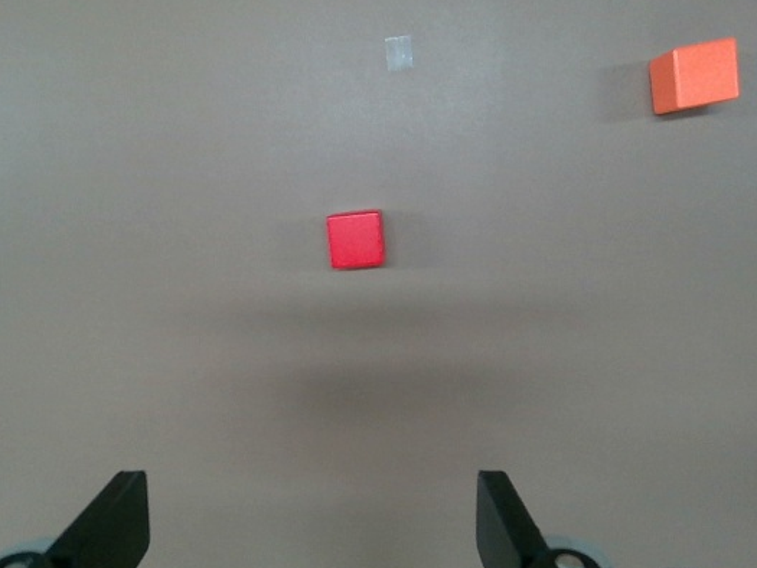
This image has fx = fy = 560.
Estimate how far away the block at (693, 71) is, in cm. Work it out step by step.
Real span ≈ 5.1 cm
Opposite edges: (689, 45), (700, 106)
Apparent span = sqrt((700 - 689)^2 + (106 - 45)^2) = 62 px
Distance from the camera = focal length * real span / apparent span = 560 * 5.1 / 62 = 46.1 cm
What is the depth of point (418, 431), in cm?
58.1
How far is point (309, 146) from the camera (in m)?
0.548
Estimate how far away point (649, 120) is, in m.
0.513
